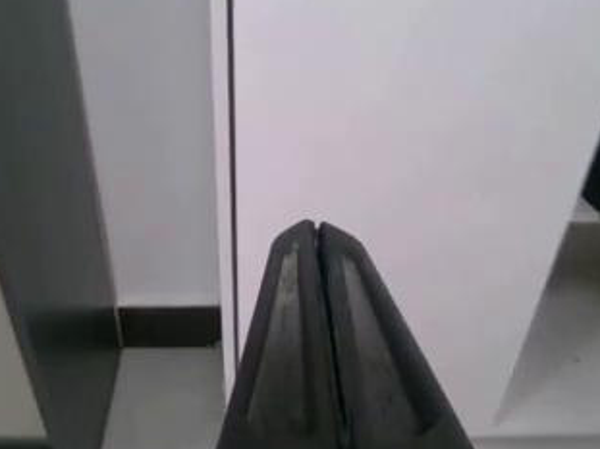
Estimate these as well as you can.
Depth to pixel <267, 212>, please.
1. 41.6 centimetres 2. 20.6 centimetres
1.
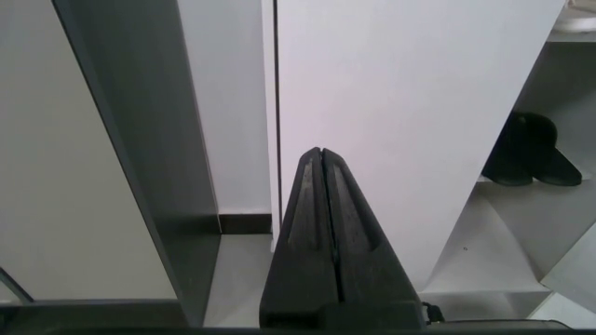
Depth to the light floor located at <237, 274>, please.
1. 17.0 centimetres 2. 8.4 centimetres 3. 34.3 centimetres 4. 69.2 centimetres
4.
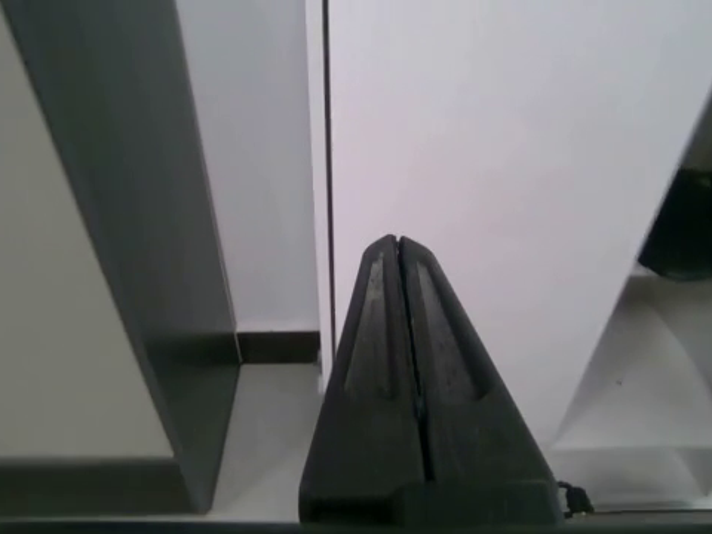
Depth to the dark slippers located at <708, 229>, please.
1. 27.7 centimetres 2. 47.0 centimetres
2.
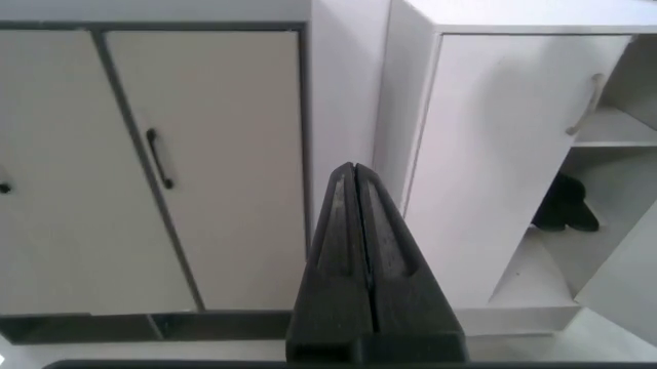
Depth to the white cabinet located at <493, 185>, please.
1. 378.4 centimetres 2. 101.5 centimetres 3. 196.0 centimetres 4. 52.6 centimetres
4.
